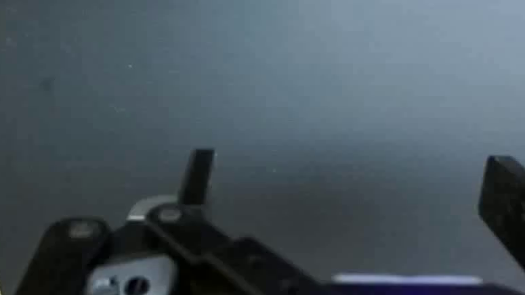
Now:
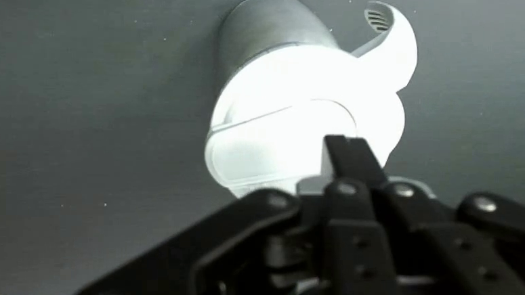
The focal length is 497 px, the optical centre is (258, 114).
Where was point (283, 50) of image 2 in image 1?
out of view
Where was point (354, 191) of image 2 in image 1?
on the gripper
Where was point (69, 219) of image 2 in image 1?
out of view
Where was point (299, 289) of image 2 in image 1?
on the gripper
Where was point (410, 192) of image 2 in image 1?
on the gripper
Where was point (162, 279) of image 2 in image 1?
on the gripper
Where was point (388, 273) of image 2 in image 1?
on the gripper
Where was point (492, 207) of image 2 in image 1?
on the gripper
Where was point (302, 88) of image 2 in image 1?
out of view
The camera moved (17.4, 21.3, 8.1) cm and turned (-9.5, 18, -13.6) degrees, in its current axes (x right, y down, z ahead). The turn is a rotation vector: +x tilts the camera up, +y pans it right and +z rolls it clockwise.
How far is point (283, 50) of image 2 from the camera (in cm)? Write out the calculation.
Match in image 1: out of view, so can't triangulate
Depth by eye: about 22.4 cm
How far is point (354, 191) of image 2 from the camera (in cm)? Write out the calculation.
Match in image 1: it moves with the camera, so can't triangulate
Depth by eye: about 12.8 cm
